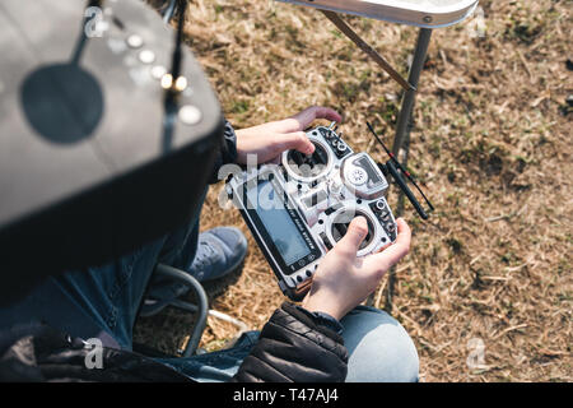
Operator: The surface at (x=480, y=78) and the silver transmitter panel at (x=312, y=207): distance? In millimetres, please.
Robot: It comes to 632 mm.
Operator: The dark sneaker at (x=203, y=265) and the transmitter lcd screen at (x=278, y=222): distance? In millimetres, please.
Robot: It comes to 304 mm.
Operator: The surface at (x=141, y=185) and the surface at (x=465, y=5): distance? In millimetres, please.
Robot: It comes to 531 mm.
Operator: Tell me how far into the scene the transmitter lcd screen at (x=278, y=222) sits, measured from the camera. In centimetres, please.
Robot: I'd say 98.2 cm.
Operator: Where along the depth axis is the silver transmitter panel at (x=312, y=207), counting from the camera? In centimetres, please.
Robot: That's 98.2 cm.
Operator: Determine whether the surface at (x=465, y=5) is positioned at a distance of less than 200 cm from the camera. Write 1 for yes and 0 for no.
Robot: 1
